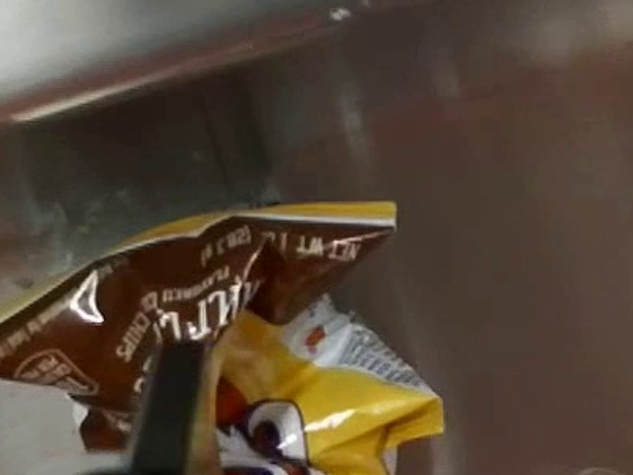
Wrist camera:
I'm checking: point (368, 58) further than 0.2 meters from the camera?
yes

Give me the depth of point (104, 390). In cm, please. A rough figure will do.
30 centimeters

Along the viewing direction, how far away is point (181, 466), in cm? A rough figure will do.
12 centimeters

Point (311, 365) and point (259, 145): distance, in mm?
67 millimeters

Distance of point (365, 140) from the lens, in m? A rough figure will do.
0.34 meters

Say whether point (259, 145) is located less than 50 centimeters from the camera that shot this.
yes

